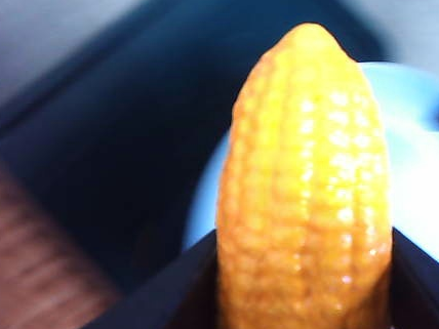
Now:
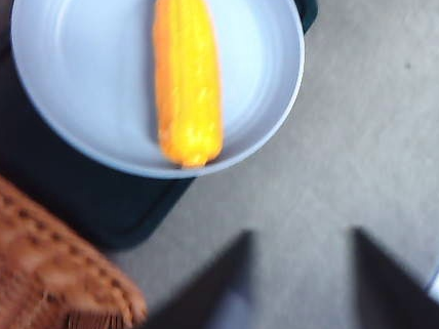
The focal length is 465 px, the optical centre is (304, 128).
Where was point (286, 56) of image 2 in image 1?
hidden
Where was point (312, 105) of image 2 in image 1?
hidden
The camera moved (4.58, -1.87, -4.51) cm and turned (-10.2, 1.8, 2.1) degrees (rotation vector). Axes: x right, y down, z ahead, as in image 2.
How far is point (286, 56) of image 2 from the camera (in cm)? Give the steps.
Match in image 1: hidden, so can't triangulate
Depth by eye ≈ 38.8 cm
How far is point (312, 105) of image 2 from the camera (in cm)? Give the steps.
Match in image 1: hidden, so can't triangulate
Depth by eye ≈ 40.7 cm
